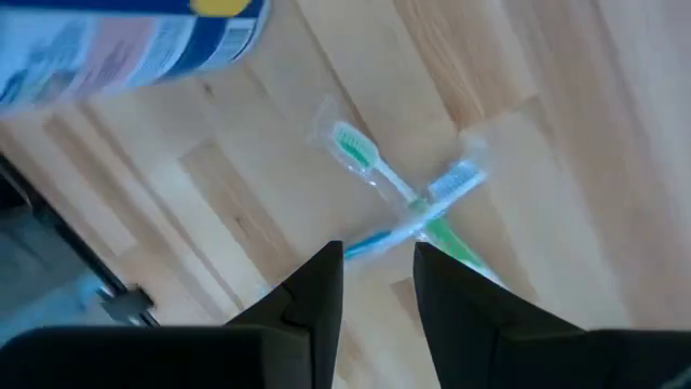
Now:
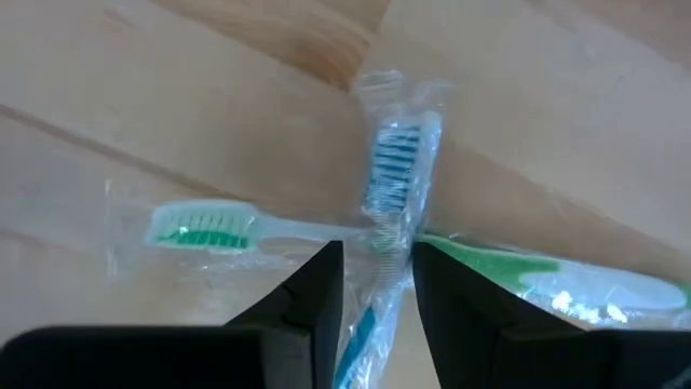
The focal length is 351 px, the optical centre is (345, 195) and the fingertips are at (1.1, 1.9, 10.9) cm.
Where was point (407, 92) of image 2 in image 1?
[482, 156]
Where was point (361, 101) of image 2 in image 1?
[462, 140]
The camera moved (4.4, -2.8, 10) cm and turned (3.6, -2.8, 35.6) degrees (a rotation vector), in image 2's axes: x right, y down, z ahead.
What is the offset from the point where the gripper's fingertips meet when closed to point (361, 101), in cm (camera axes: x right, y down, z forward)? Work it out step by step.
Same point in image 1: (462, 140)
Lens distortion: small
Without the rotation = (462, 140) rotated by (-3.6, 2.8, -35.6) degrees = (431, 98)
Disparity in x = 431 - 361 = 70 px
Pixels from centre = 431 - 345 = 86 px
Depth = (focal length × move right - pixels from centre × move ahead) / disparity = (351 × 4.4 - 86 × 10) / 70 = (1544.4 - 860) / 70 = 684.4 / 70 = 9.8 cm
Right of the camera = (x - centre x) × depth / focal length = (361 - 345) × 9.8 / 351 = 0.4 cm
Down from the camera = (y - centre y) × depth / focal length = (101 - 195) × 9.8 / 351 = -2.6 cm
Offset = (right, down, depth) - fingertips = (0.4, -2.6, 9.8) - (1.1, 1.9, 10.9) = (-0.7, -4.5, -1.1) cm
Would closing now pinch that exact spot? no
